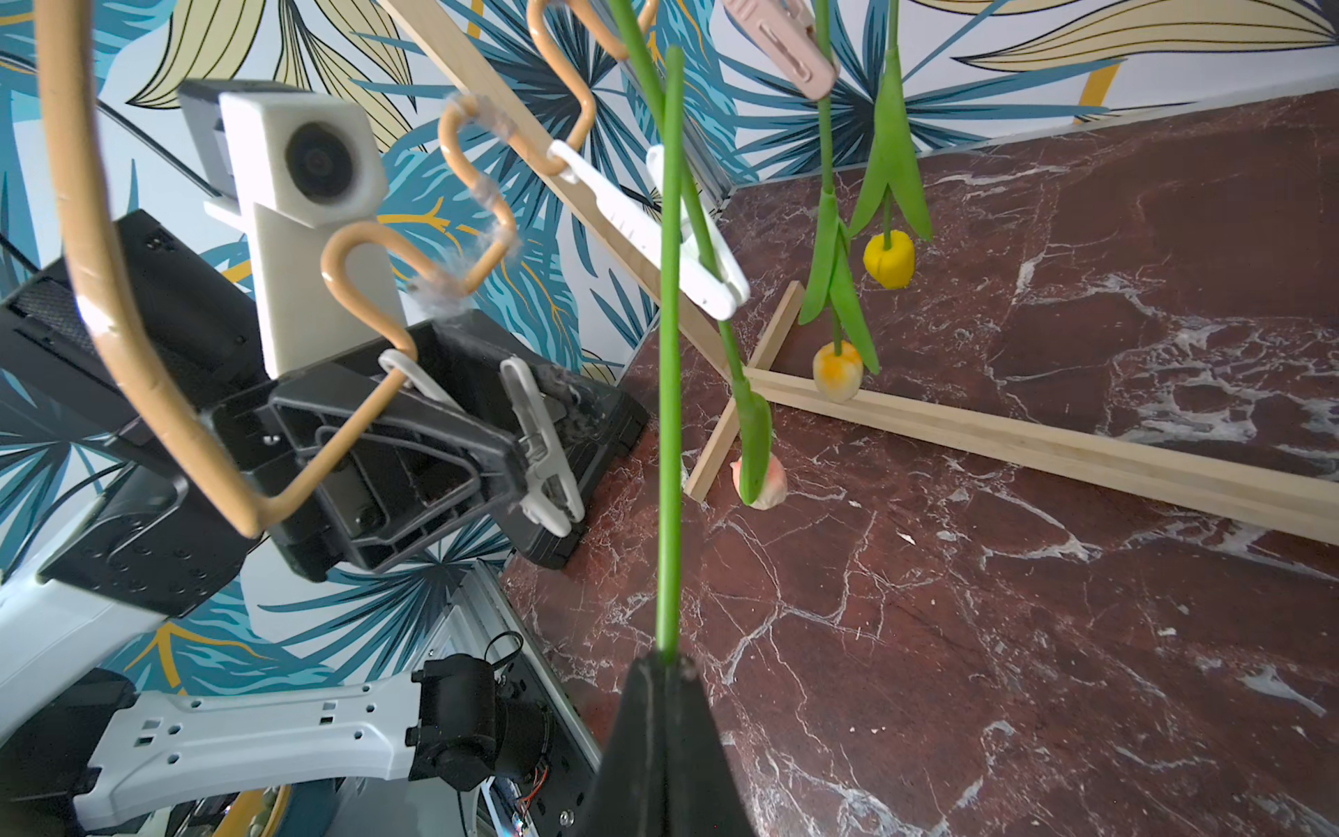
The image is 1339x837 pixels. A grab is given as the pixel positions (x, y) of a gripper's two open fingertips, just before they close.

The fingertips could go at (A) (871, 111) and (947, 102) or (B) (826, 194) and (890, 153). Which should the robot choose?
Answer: A

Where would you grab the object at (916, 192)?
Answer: [[830, 124], [946, 100]]

